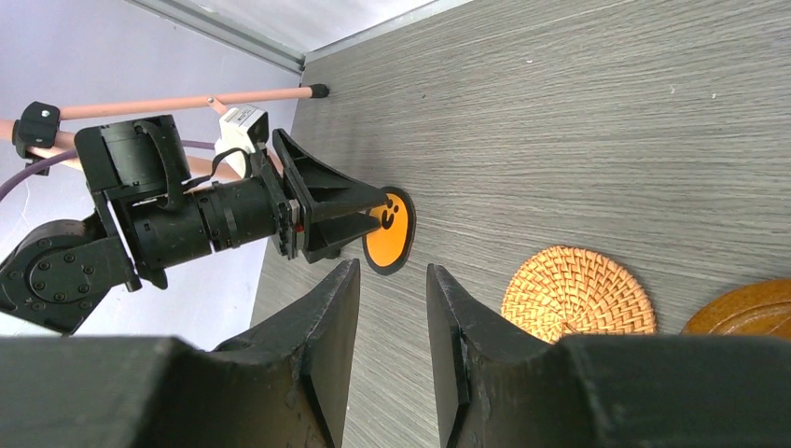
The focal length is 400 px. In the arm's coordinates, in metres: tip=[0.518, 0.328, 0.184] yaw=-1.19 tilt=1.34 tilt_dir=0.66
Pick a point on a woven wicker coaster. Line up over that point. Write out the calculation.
Woven wicker coaster: at (576, 292)
Where the gripper would land: (584, 308)
Error right in the picture ≈ -0.004 m
Error up in the picture ≈ 0.010 m
Picture right, in the arm's axes = (cos(yaw), sin(yaw)) = (cos(-1.19), sin(-1.19)) = (0.372, -0.928)
Picture up, in the arm's axes = (-sin(yaw), cos(yaw)) = (0.928, 0.372)
Move = error right × picture right + error up × picture up = -0.004 × (0.372, -0.928) + 0.010 × (0.928, 0.372) = (0.008, 0.007) m
Goal = tip + move = (0.518, 0.328) + (0.008, 0.007) = (0.526, 0.335) m
Distance to move = √(0.008² + 0.007²) = 0.011 m
Already lined up (within 0.02 m)? 0.011 < 0.02, so yes
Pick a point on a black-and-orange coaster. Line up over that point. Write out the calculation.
Black-and-orange coaster: at (389, 234)
Where the gripper would land: (584, 308)
Error right in the picture ≈ -0.185 m
Error up in the picture ≈ 0.090 m
Picture right, in the arm's axes = (cos(yaw), sin(yaw)) = (cos(-1.19), sin(-1.19)) = (0.372, -0.928)
Picture up, in the arm's axes = (-sin(yaw), cos(yaw)) = (0.928, 0.372)
Move = error right × picture right + error up × picture up = -0.185 × (0.372, -0.928) + 0.090 × (0.928, 0.372) = (0.015, 0.205) m
Goal = tip + move = (0.518, 0.328) + (0.015, 0.205) = (0.533, 0.533) m
Distance to move = √(0.015² + 0.205²) = 0.206 m
Already lined up (within 0.02 m)? 0.206 ≥ 0.02, so no
